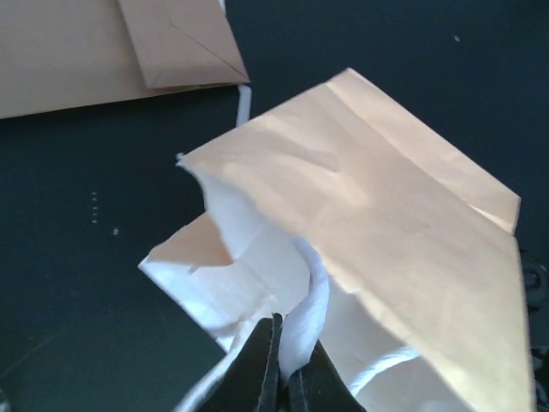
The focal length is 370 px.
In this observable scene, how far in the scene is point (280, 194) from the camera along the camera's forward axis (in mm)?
175

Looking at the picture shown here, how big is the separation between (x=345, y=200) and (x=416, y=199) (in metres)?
0.075

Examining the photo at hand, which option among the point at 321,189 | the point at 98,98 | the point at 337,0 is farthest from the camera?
the point at 337,0

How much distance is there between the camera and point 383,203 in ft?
0.739

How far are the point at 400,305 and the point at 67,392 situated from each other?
0.285 metres

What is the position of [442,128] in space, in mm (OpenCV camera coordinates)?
(237, -109, 515)

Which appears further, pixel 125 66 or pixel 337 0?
pixel 337 0

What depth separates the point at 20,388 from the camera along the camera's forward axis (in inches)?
11.44

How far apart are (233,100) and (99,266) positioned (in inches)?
8.81

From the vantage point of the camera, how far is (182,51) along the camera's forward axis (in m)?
0.389

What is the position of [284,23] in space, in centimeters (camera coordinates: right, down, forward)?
(1.3, -23.4, 47.2)

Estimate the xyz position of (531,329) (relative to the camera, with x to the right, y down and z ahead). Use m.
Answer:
(0.338, 0.163, 0.472)

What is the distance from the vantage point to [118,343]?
32.0cm

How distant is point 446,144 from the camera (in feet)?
1.147

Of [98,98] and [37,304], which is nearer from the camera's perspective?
[37,304]

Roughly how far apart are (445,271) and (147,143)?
0.298m

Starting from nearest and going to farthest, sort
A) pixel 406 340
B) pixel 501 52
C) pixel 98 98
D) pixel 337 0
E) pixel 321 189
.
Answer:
pixel 406 340
pixel 321 189
pixel 98 98
pixel 337 0
pixel 501 52

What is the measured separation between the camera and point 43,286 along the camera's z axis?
0.314 m

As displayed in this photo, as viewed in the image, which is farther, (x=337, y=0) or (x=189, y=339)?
(x=337, y=0)

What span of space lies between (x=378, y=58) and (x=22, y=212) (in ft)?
1.511

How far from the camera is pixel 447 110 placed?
1.732 ft

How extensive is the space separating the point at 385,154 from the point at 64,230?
0.932 feet

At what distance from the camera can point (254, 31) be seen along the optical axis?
45.3cm
